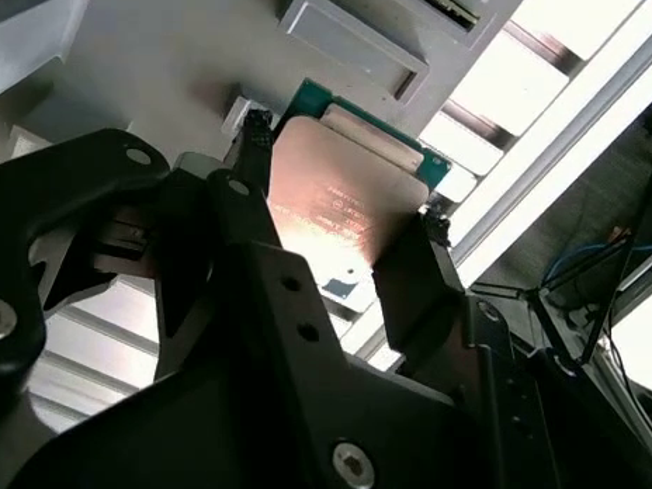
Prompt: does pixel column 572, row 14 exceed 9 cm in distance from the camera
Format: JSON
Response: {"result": true}

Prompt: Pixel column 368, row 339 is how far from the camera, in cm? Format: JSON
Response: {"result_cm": 31.5}

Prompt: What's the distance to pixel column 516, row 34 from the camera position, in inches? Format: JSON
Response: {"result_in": 8.9}

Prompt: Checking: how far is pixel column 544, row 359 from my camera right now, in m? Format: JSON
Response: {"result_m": 0.111}

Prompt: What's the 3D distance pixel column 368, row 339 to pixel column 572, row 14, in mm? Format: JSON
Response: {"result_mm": 186}

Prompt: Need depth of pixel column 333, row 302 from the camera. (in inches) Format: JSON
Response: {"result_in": 11.8}

